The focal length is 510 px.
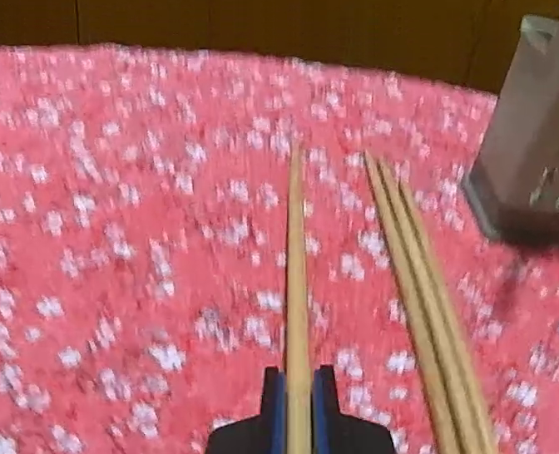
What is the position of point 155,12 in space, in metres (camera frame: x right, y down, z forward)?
(-0.340, -0.585, 1.282)

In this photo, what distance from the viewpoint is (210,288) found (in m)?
0.214

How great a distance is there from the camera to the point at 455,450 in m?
0.164

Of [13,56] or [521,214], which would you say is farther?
[13,56]

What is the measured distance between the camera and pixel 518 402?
18.5cm

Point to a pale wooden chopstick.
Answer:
(299, 298)

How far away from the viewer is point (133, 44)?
1.348 meters

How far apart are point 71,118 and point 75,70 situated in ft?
0.220

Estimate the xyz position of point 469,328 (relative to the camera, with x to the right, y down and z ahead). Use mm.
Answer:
(84, 44, 212)

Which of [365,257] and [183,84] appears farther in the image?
[183,84]

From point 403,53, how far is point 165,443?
1.397 m

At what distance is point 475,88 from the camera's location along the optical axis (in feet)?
4.743

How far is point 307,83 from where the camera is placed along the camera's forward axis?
0.353 metres

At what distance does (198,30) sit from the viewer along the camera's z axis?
132.5 centimetres

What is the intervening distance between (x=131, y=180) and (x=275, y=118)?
0.336ft

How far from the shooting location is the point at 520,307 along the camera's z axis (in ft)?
0.734

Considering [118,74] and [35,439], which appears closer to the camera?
[35,439]
